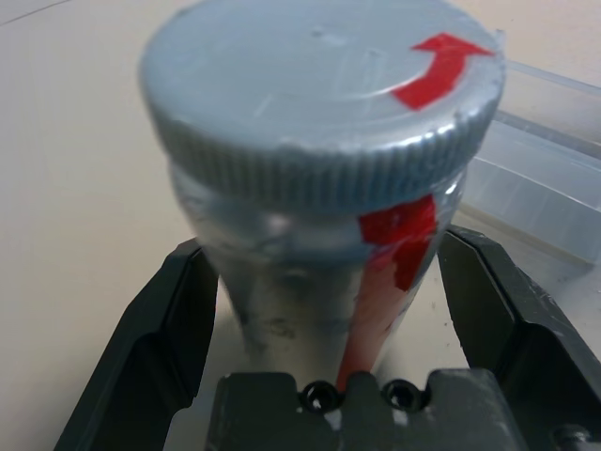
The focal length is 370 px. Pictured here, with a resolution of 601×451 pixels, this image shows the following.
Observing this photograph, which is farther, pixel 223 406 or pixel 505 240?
pixel 505 240

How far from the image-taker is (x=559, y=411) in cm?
6.9

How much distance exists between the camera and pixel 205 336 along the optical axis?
0.10 meters

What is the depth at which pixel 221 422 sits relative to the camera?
0.06 metres

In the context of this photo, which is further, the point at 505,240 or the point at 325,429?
the point at 505,240

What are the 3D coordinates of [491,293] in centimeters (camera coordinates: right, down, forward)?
(4.4, 1.5, 8.6)

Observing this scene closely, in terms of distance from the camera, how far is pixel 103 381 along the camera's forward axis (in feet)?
0.22

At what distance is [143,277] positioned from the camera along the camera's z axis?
0.507 feet

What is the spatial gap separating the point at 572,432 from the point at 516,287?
31mm

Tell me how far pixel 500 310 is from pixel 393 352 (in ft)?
0.21

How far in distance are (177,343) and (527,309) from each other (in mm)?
76

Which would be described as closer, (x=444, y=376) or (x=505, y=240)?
(x=444, y=376)

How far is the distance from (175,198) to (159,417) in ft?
0.40

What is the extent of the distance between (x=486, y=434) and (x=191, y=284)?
7.1 centimetres

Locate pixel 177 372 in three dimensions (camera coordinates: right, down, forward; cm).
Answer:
(-2.8, 3.3, 8.3)

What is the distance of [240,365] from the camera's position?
13.9 centimetres

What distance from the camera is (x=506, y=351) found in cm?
8.0

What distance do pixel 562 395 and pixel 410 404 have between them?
32 millimetres

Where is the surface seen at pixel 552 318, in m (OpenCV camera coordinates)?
(0.051, 0.019, 0.075)

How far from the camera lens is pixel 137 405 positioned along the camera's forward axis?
0.239 ft

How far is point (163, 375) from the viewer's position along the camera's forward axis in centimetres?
8.2
